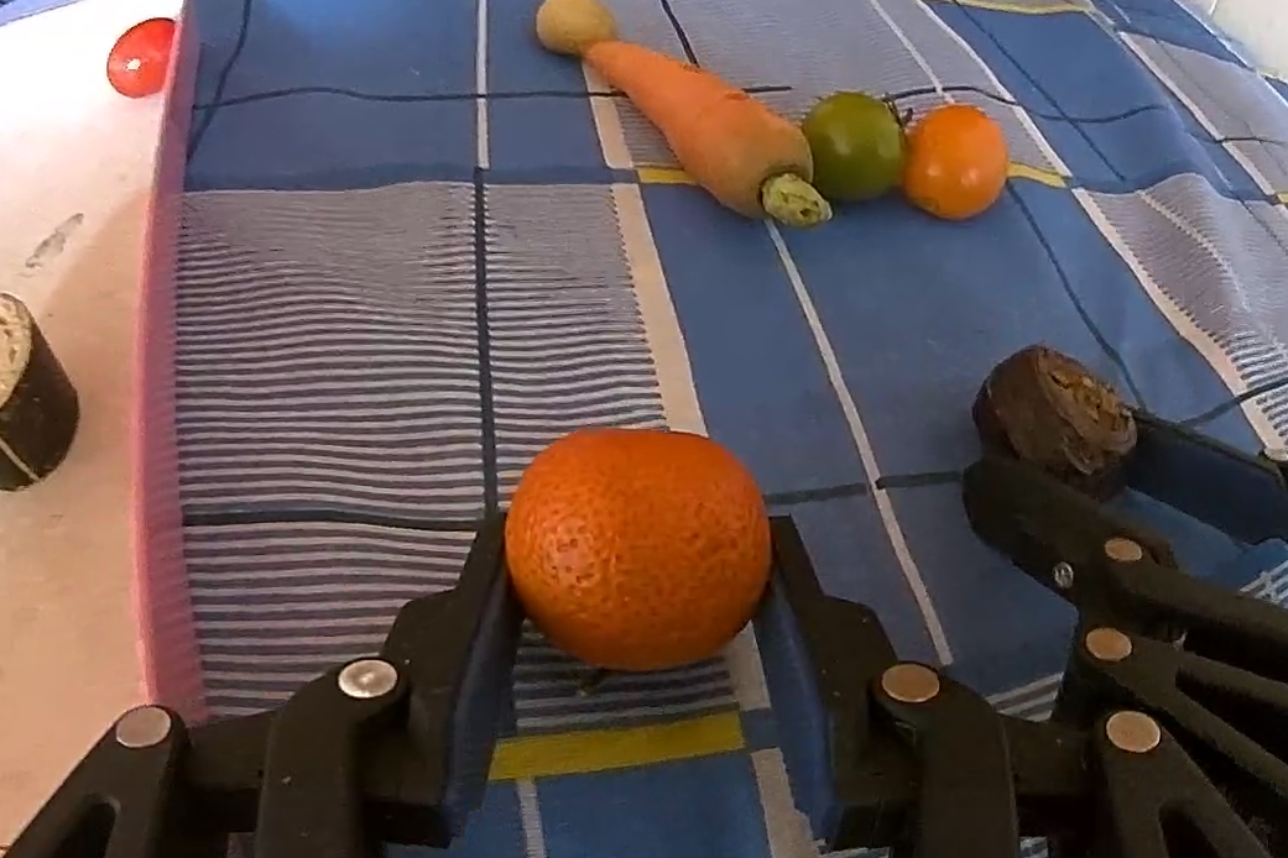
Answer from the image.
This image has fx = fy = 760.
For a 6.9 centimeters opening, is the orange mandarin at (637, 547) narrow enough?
Yes

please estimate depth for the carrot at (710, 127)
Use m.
About 0.199 meters

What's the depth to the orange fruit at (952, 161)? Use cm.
About 20.6 centimeters

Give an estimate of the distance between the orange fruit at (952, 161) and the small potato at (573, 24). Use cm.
About 13.4 centimeters

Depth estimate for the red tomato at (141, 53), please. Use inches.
About 7.9 inches

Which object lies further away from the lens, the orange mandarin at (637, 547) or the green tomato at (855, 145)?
The green tomato

